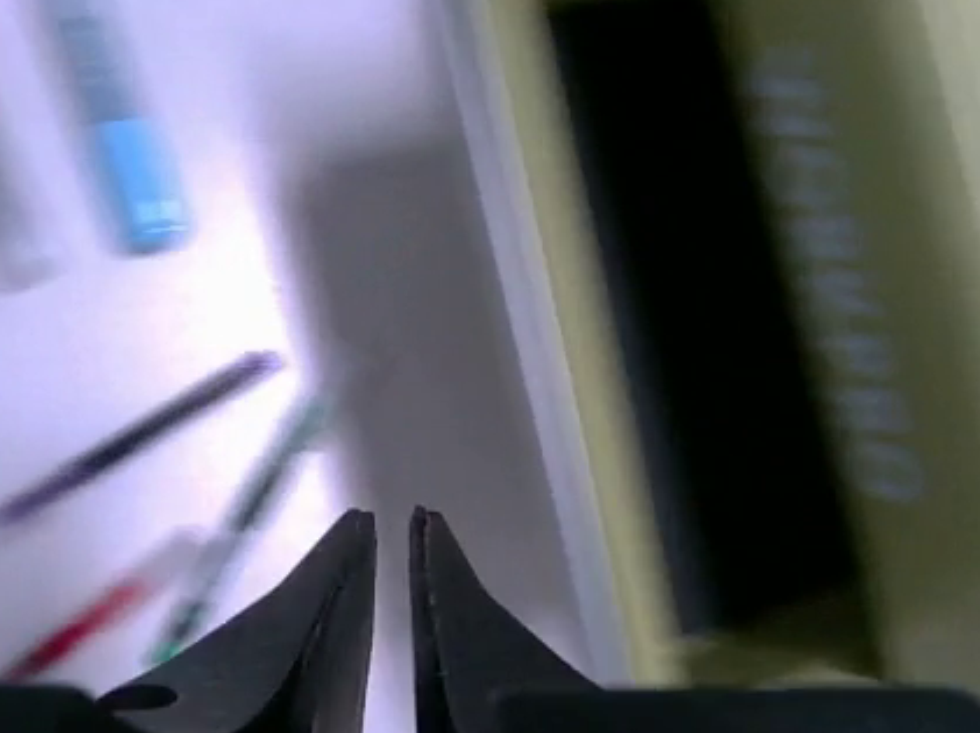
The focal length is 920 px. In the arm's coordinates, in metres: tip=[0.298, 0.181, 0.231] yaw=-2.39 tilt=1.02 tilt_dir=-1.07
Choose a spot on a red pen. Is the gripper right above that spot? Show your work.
Red pen: at (168, 559)
Where the gripper would land: (208, 517)
Gap right in the picture ≈ -0.014 m
Gap up in the picture ≈ -0.015 m
Picture right, in the arm's axes = (cos(yaw), sin(yaw)) = (cos(-2.39), sin(-2.39)) = (-0.731, -0.683)
Picture up, in the arm's axes = (-sin(yaw), cos(yaw)) = (0.683, -0.731)
Move = gap right × picture right + gap up × picture up = -0.014 × (-0.731, -0.683) + (-0.015) × (0.683, -0.731) = (0.000, 0.021) m
Goal = tip + move = (0.298, 0.181) + (0.000, 0.021) = (0.298, 0.202) m
Distance to move = √(0.000² + 0.021²) = 0.021 m
Lined up (within 0.02 m)? 0.021 ≥ 0.02, so no
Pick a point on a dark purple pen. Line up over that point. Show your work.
Dark purple pen: at (19, 510)
Where the gripper would land: (208, 517)
Gap right in the picture ≈ -0.067 m
Gap up in the picture ≈ 0.003 m
Picture right, in the arm's axes = (cos(yaw), sin(yaw)) = (cos(-2.39), sin(-2.39)) = (-0.731, -0.683)
Picture up, in the arm's axes = (-sin(yaw), cos(yaw)) = (0.683, -0.731)
Move = gap right × picture right + gap up × picture up = -0.067 × (-0.731, -0.683) + 0.003 × (0.683, -0.731) = (0.051, 0.044) m
Goal = tip + move = (0.298, 0.181) + (0.051, 0.044) = (0.349, 0.225) m
Distance to move = √(0.051² + 0.044²) = 0.067 m
Lined up before the move (within 0.02 m)? 0.067 ≥ 0.02, so no
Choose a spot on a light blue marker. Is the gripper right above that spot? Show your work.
Light blue marker: at (129, 145)
Where the gripper would land: (208, 517)
Gap right in the picture ≈ -0.034 m
Gap up in the picture ≈ 0.139 m
Picture right, in the arm's axes = (cos(yaw), sin(yaw)) = (cos(-2.39), sin(-2.39)) = (-0.731, -0.683)
Picture up, in the arm's axes = (-sin(yaw), cos(yaw)) = (0.683, -0.731)
Move = gap right × picture right + gap up × picture up = -0.034 × (-0.731, -0.683) + 0.139 × (0.683, -0.731) = (0.120, -0.078) m
Goal = tip + move = (0.298, 0.181) + (0.120, -0.078) = (0.418, 0.103) m
Distance to move = √(0.120² + (-0.078)²) = 0.143 m
Lined up (within 0.02 m)? 0.143 ≥ 0.02, so no
